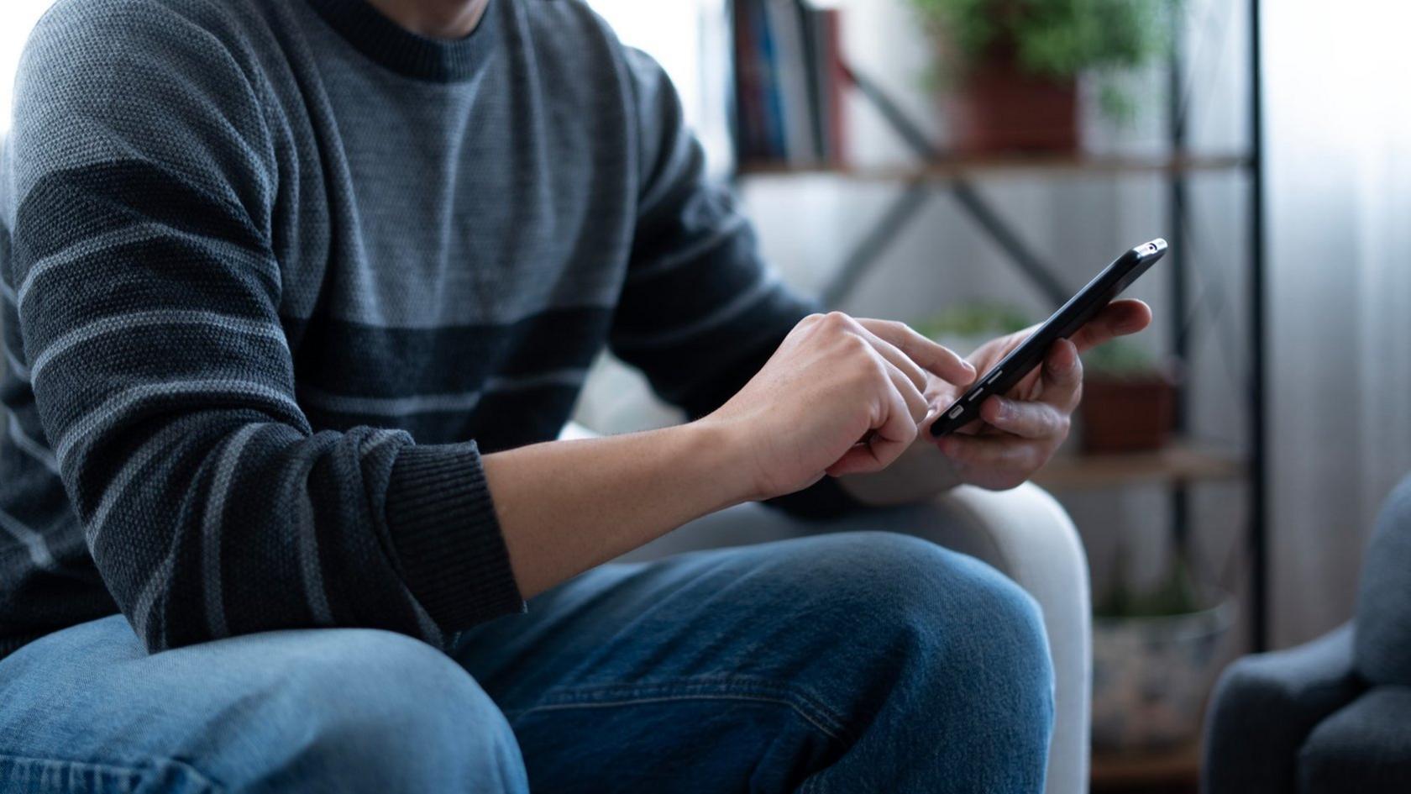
the sweater cuff located at (450, 536) major axis length (centimeters): 11.0
the sweater cuff located at (450, 536) depth value (centimeters): 119.6
